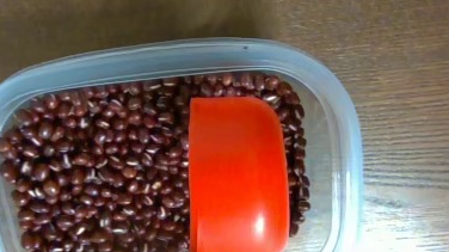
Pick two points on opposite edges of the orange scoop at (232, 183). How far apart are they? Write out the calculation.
Real span: about 2.8 cm
Endpoints: (190, 184), (287, 183)
Span in the image = sqrt((287 - 190)^2 + (184 - 183)^2) = 97 px
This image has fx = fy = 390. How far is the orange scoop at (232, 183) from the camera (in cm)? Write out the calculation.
Distance = focal length * real span / span in the image = 390 * 2.8 / 97 = 11.3 cm
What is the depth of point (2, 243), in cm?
16.7
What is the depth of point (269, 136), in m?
0.115
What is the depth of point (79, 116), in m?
0.170
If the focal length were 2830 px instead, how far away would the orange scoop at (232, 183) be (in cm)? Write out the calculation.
Distance = focal length * real span / span in the image = 2830 * 2.8 / 97 = 81.7 cm
